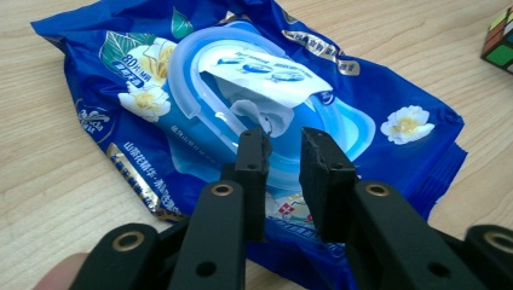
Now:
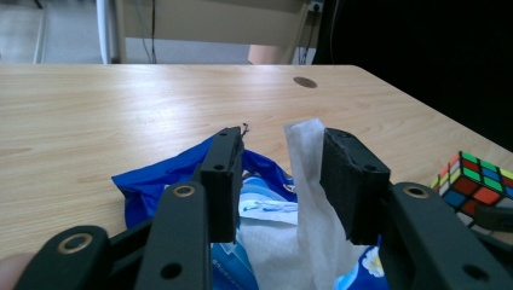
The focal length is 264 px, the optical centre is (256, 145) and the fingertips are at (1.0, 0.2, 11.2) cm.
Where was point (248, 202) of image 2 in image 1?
[227, 52]
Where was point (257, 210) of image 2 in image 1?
[234, 68]
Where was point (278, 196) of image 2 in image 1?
[274, 46]
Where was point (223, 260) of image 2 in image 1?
[185, 126]
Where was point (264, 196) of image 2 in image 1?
[252, 45]
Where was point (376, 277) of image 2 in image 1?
[396, 145]
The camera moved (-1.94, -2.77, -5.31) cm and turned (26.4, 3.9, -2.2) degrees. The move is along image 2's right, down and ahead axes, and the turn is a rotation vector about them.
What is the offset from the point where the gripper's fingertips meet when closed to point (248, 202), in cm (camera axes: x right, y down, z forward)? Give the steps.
Same point in image 1: (227, 52)
Lens distortion: small
Without the rotation = (227, 52) rotated by (-26.4, -3.9, 2.2) degrees = (211, 176)
Parallax in x = 211 - 248 = -37 px
Pixels from centre = 211 - 256 = -45 px
Depth = (focal length * move right - pixels from centre * move ahead) / parallax = (264 * (-1.94) - (-45) * (-5.31)) / (-37) = (-512.16 - 238.95) / (-37) = -751.11 / (-37) = 20.3 cm
Right of the camera = (x - centre x) * depth / focal length = (248 - 256) * 20.3 / 264 = -0.6 cm
Down from the camera = (y - centre y) * depth / focal length = (202 - 145) * 20.3 / 264 = 4.4 cm
Offset = (right, down, depth) - fingertips = (-0.6, 4.4, 20.3) - (1.0, 0.2, 11.2) = (-1.6, 4.2, 9.1) cm
Between the fingers? no
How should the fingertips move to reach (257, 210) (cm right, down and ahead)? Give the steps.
Same point in image 1: (234, 68)
Lens distortion: small
Without the rotation = (234, 68) rotated by (-26.4, -3.9, 2.2) degrees = (217, 191)
Parallax in x = 217 - 257 = -40 px
Pixels from centre = 217 - 256 = -39 px
Depth = (focal length * move right - pixels from centre * move ahead) / parallax = (264 * (-1.94) - (-39) * (-5.31)) / (-40) = (-512.16 - 207.09) / (-40) = -719.25 / (-40) = 18.0 cm
Right of the camera = (x - centre x) * depth / focal length = (257 - 256) * 18.0 / 264 = 0.1 cm
Down from the camera = (y - centre y) * depth / focal length = (210 - 145) * 18.0 / 264 = 4.4 cm
Offset = (right, down, depth) - fingertips = (0.1, 4.4, 18.0) - (1.0, 0.2, 11.2) = (-0.9, 4.2, 6.8) cm
Between the fingers? no
